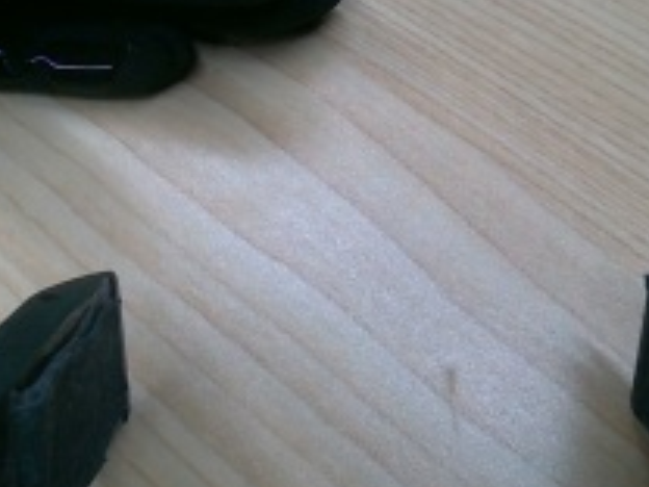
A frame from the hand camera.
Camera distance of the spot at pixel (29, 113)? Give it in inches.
5.2 in
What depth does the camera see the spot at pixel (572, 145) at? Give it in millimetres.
128 mm
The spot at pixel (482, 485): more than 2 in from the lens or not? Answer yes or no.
yes
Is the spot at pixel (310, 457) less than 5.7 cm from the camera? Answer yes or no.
no
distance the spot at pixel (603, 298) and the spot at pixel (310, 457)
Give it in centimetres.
5.5 cm
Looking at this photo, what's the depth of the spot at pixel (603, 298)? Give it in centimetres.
11.2 cm
